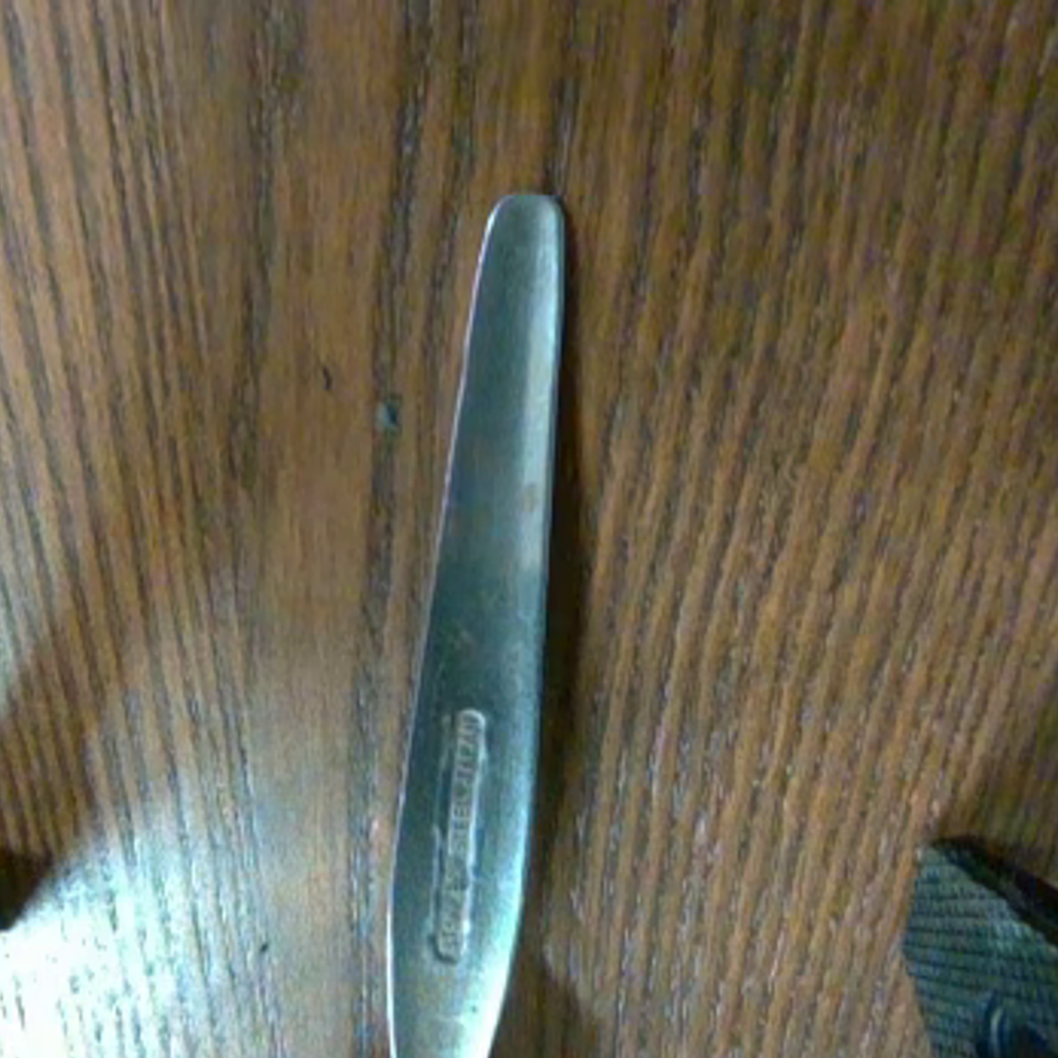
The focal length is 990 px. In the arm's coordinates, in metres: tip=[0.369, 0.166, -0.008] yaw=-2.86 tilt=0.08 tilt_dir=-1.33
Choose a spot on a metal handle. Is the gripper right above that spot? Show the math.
Metal handle: at (477, 672)
Where the gripper would land: (443, 899)
Error right in the picture: about 0.003 m
Error up in the picture: about 0.027 m
Picture right, in the arm's axes = (cos(yaw), sin(yaw)) = (cos(-2.86), sin(-2.86)) = (-0.961, -0.278)
Picture up, in the arm's axes = (-sin(yaw), cos(yaw)) = (0.278, -0.961)
Move = error right * picture right + error up * picture up = 0.003 * (-0.961, -0.278) + 0.027 * (0.278, -0.961) = (0.005, -0.027) m
Goal = tip + move = (0.369, 0.166) + (0.005, -0.027) = (0.374, 0.139) m
Distance to move = sqrt(0.005^2 + (-0.027)^2) = 0.027 m
Lined up (within 0.02 m)? 0.027 >= 0.02, so no
